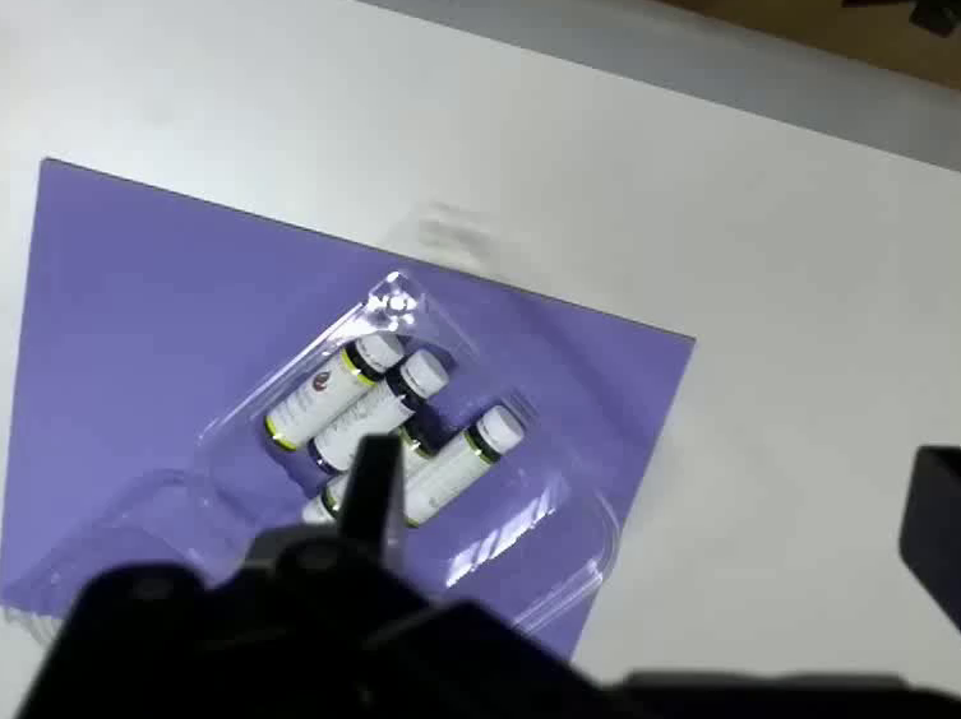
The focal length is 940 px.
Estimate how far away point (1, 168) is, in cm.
44.8
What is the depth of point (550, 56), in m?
0.43
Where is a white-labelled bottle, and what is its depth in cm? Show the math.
Pixel: (352, 372)
Edges: (273, 440), (394, 336)
Apparent size = √((394 − 273)² + (440 − 336)²) = 160 px
Actual size ≈ 8.2 cm
Distance from the camera = focal length × actual size / apparent size = 940 × 8.2 / 160 = 48.2 cm
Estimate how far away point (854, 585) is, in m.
0.54
